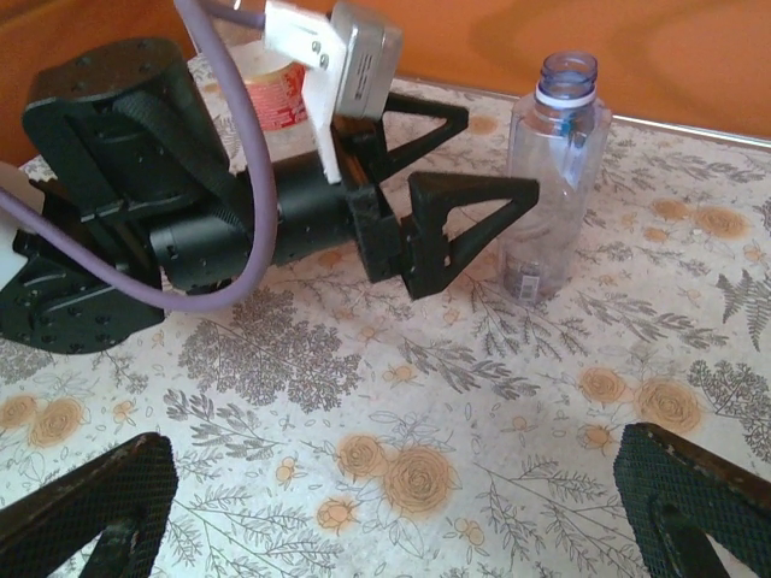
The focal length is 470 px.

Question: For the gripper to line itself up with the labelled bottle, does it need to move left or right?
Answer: Right.

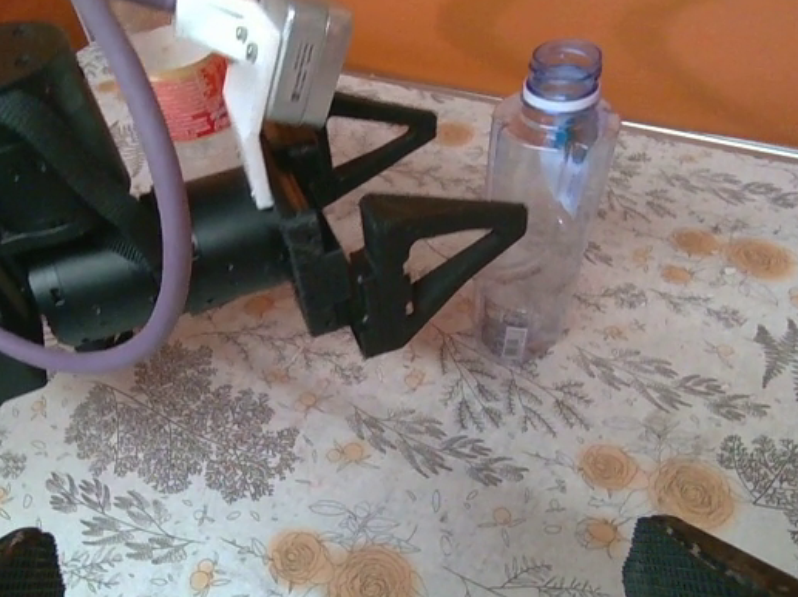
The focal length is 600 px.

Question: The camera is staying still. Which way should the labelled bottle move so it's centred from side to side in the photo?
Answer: Left.

